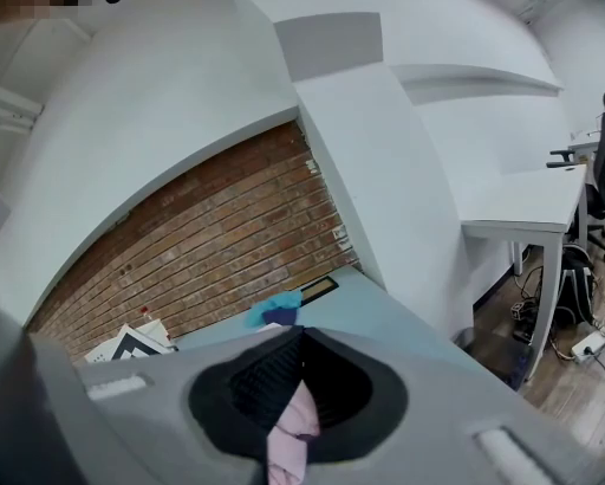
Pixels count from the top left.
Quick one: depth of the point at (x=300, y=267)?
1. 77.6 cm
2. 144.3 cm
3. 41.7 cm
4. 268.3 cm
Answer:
1.
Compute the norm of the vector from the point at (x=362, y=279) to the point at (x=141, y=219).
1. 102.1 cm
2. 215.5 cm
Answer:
1.
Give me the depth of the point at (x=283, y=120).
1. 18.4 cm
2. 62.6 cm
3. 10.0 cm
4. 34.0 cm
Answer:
2.
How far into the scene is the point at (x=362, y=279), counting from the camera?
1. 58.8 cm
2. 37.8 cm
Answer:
1.
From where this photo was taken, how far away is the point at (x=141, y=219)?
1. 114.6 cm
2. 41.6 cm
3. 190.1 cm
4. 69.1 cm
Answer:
4.
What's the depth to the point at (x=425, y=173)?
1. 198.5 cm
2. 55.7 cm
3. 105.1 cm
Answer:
2.
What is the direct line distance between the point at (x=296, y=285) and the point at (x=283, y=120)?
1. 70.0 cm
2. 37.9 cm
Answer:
1.
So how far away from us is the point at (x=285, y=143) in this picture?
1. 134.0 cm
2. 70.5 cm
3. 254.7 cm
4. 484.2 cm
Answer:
2.
